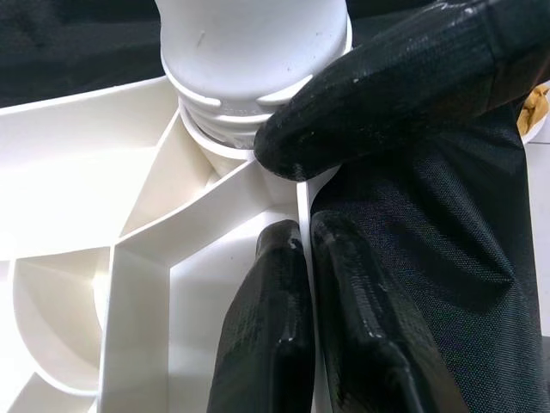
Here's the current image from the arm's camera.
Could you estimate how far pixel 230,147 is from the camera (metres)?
about 0.113 m
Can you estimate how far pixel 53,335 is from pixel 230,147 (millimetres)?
about 93 mm
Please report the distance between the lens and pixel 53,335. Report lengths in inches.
about 4.8 in
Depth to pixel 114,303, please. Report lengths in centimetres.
about 10.7 cm
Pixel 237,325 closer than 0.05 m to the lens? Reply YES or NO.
NO
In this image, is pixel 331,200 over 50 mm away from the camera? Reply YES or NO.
YES
